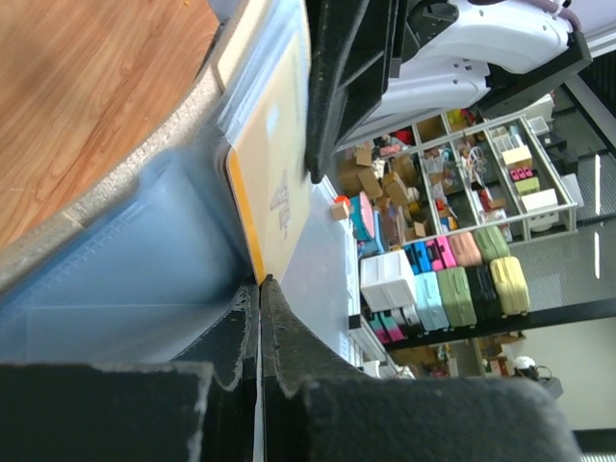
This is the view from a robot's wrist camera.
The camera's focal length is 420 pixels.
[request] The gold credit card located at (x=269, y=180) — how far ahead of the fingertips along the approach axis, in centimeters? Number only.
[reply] 2.1
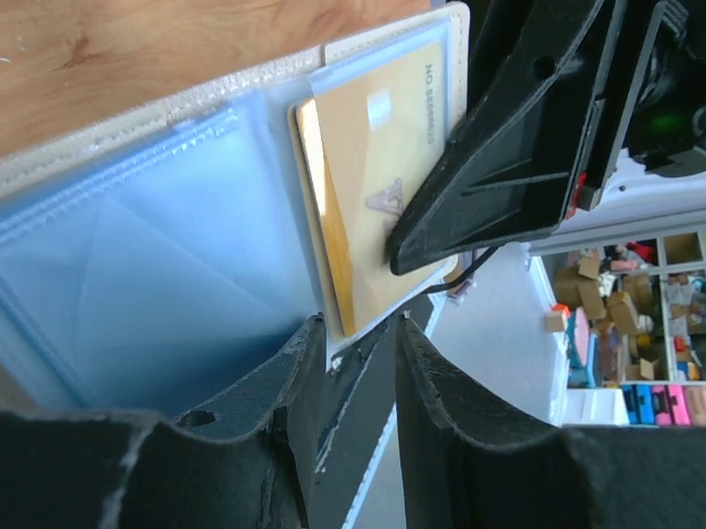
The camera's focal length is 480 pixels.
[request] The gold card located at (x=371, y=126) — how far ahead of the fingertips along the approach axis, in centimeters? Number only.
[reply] 3.5
